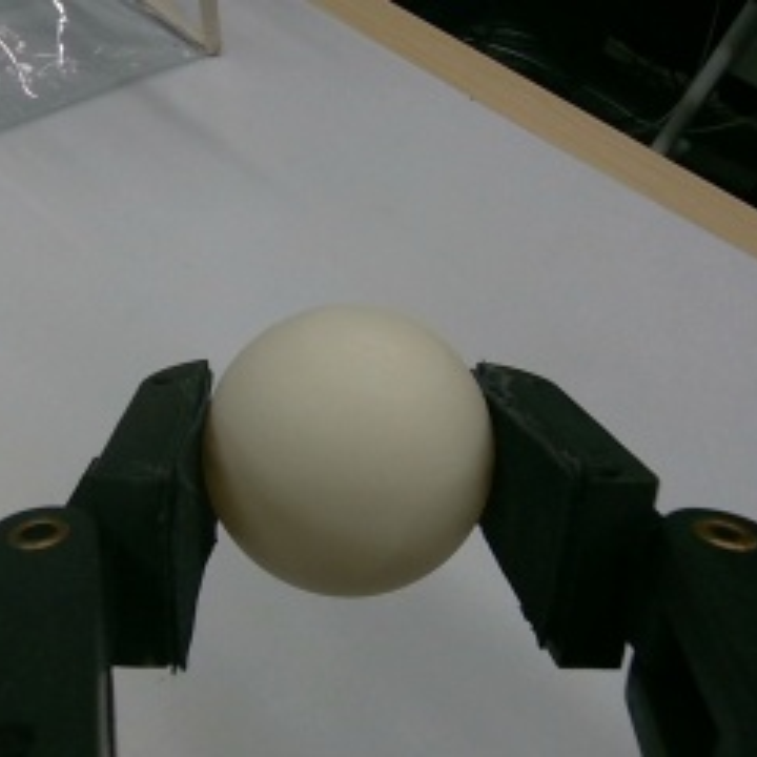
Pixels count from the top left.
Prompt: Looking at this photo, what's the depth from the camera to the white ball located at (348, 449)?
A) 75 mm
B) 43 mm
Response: A

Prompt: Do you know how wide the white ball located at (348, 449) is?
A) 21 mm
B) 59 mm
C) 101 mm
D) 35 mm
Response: D

